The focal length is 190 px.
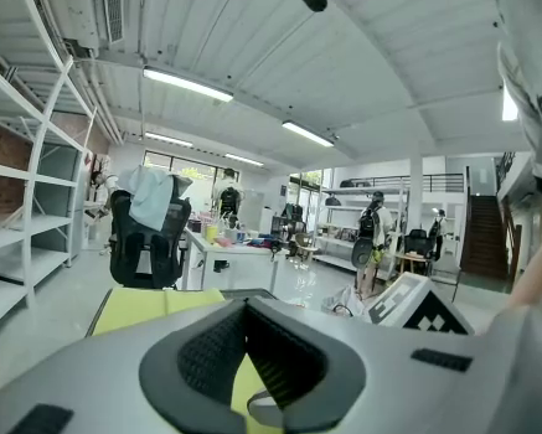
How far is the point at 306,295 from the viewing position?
2.465 metres

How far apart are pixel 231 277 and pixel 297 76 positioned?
2.661 m

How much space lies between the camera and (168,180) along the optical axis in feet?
3.375

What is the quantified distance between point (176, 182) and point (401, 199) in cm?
371.1

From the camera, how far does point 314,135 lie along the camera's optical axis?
315.7 centimetres

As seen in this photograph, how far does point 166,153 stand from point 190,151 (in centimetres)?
64.3

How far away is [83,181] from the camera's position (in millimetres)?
1715

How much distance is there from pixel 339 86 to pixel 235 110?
1886mm

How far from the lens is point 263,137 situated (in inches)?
165.71

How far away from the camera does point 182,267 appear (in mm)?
1421

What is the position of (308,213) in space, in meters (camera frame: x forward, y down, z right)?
(5.010, -0.082, 0.998)

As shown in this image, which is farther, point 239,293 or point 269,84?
point 269,84

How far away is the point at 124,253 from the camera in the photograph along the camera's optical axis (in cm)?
101.0

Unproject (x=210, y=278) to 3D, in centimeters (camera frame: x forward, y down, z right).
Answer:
(99.7, 35.4, -33.9)

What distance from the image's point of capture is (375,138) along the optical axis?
11.365 feet

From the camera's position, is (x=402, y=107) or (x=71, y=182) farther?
(x=402, y=107)

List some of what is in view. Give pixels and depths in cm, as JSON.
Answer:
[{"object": "draped office chair", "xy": [149, 236], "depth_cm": 108.6}]

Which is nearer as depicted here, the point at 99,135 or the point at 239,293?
the point at 239,293
